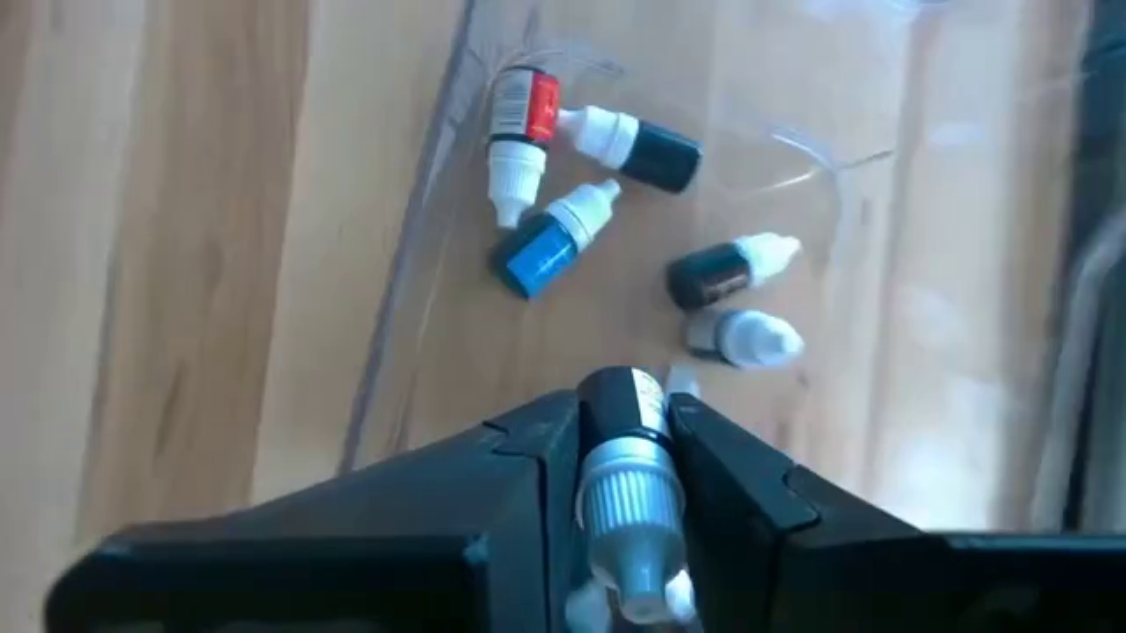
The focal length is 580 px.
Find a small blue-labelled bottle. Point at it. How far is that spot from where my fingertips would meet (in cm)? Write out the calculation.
Where the fingertips would meet: pixel (629, 417), depth ≈ 10.9 cm
Small blue-labelled bottle: pixel (537, 252), depth ≈ 18.2 cm
Ahead = object depth - fingertip depth = 18.2 - 10.9 = 7.3 cm
Right of the fingertips ≈ -2.2 cm
Down from the fingertips ≈ -4.0 cm
Total distance = √(ahead² + right² + down²) = √(7.3² + (-2.2)² + (-4.0)²) = 8.6 cm
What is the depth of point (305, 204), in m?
0.176
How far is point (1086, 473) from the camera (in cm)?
24.8
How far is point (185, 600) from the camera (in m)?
0.037
